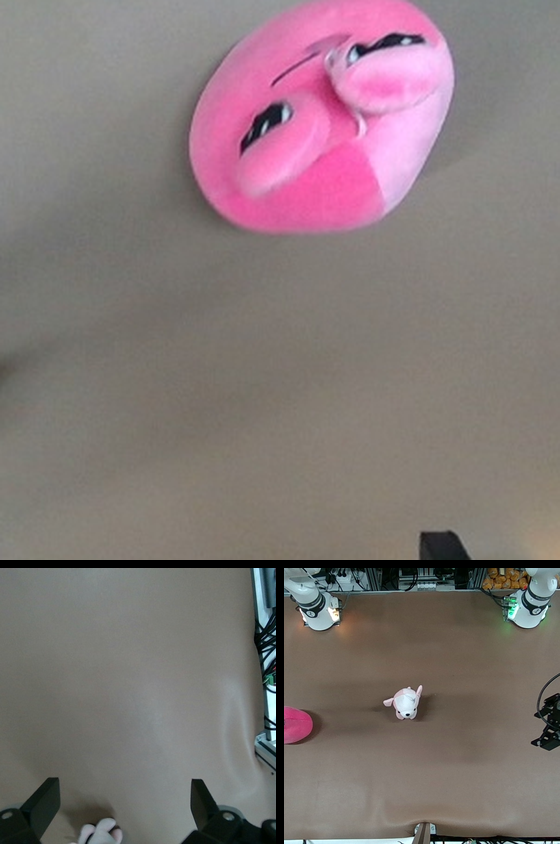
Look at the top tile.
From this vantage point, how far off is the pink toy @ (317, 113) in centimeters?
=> About 38.2 centimeters
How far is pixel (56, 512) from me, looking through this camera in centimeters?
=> About 71.2 centimeters
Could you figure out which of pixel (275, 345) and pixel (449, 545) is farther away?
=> Pixel (275, 345)
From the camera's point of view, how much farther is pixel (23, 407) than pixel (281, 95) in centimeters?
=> About 24.7 centimeters
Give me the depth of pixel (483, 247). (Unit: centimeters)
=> About 60.7 centimeters
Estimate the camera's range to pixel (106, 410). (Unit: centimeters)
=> About 66.5 centimeters
